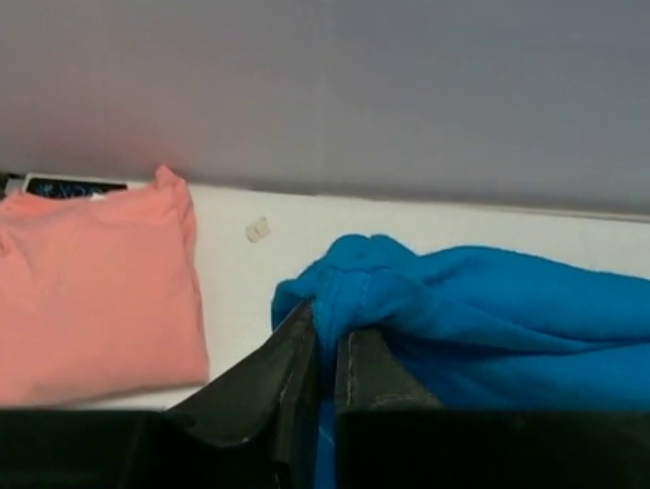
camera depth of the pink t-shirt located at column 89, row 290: 56.9 centimetres
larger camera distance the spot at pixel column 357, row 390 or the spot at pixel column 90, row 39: the spot at pixel column 90, row 39
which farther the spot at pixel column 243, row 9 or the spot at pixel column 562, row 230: the spot at pixel column 562, row 230
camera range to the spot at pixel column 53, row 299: 56.6 centimetres
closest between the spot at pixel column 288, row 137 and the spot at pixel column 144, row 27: the spot at pixel column 144, row 27
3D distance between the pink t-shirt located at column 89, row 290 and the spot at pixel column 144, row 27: 24.7 centimetres
